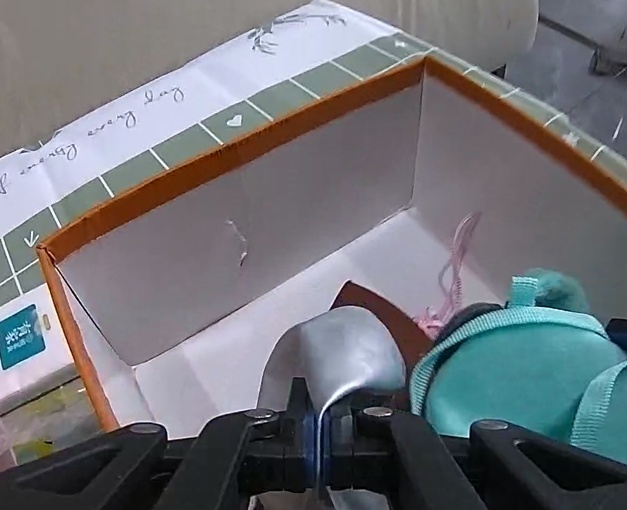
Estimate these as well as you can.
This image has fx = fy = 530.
[request] Where along the depth axis is the spot at <23, 506>, counting from the camera? Reply in plain English.
[reply] The estimated depth of the spot at <23, 506> from the camera is 0.058 m.
[request] How far does the camera sit from the spot at <217, 222>? Reply in plain English.
[reply] The estimated depth of the spot at <217, 222> from the camera is 0.239 m.
[request] What distance is there between the spot at <262, 198> and the spot at <537, 439>? Reply in plain English.
[reply] The straight-line distance between the spot at <262, 198> and the spot at <537, 439> is 0.182 m.
[request] In terms of depth, which comes first from the camera: the spot at <106, 102> or the spot at <280, 442>? Reply in plain English.
[reply] Looking at the spot at <106, 102> and the spot at <280, 442>, what sits nearer the lens is the spot at <280, 442>.
[request] What's the depth to the spot at <258, 379>? Reply in plain English.
[reply] The range from the camera to the spot at <258, 379> is 0.267 m.
[request] how far apart the spot at <258, 379> and the spot at <106, 102>
Reply in plain English.
[reply] The distance of the spot at <258, 379> from the spot at <106, 102> is about 0.334 m.
[request] Which is at less depth: the spot at <262, 198> or the spot at <537, 439>? Reply in plain English.
[reply] Looking at the spot at <262, 198> and the spot at <537, 439>, the camera sits closer to the spot at <537, 439>.
